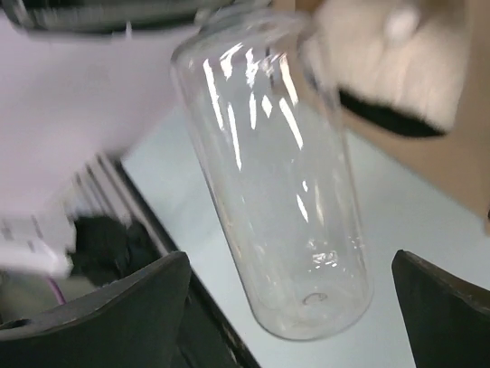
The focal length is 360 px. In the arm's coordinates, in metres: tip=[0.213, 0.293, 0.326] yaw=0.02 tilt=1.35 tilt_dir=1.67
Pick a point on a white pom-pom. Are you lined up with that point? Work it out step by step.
White pom-pom: at (402, 23)
Where the gripper would land, going straight down: (387, 341)
Offset right in the image ≈ 0.077 m
Offset up in the image ≈ 0.330 m
Image right, in the arm's axes = (cos(yaw), sin(yaw)) = (cos(0.02), sin(0.02)) = (1.000, 0.020)
Image up, in the arm's axes = (-sin(yaw), cos(yaw)) = (-0.020, 1.000)
Move = offset right × image right + offset up × image up = 0.077 × (1.000, 0.020) + 0.330 × (-0.020, 1.000) = (0.070, 0.332) m
Target = tip + move = (0.213, 0.293) + (0.070, 0.332) = (0.283, 0.625) m
Length of the move = √(0.070² + 0.332²) = 0.339 m
Lined up (within 0.02 m)? 0.339 ≥ 0.02, so no
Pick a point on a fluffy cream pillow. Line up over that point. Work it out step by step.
Fluffy cream pillow: at (357, 45)
Where the gripper would land, going straight down: (387, 341)
Offset right in the image ≈ 0.018 m (measured parallel to the ground, though from here the point appears left of the landing spot)
Offset up in the image ≈ 0.367 m
Image right, in the arm's axes = (cos(yaw), sin(yaw)) = (cos(0.02), sin(0.02)) = (1.000, 0.020)
Image up, in the arm's axes = (-sin(yaw), cos(yaw)) = (-0.020, 1.000)
Move = offset right × image right + offset up × image up = 0.018 × (1.000, 0.020) + 0.367 × (-0.020, 1.000) = (0.011, 0.367) m
Target = tip + move = (0.213, 0.293) + (0.011, 0.367) = (0.224, 0.660) m
Length of the move = √(0.011² + 0.367²) = 0.367 m
Lined up already (within 0.02 m)? 0.367 ≥ 0.02, so no
